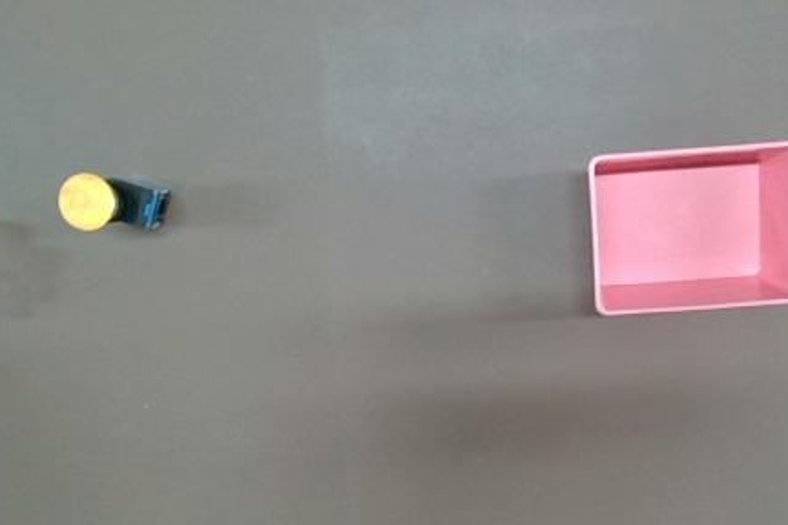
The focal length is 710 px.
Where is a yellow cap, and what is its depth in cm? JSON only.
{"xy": [86, 199], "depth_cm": 47.6}
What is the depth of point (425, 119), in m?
0.537
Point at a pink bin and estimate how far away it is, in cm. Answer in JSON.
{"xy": [699, 228], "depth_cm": 54.2}
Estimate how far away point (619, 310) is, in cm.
48.9
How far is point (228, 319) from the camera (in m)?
0.568
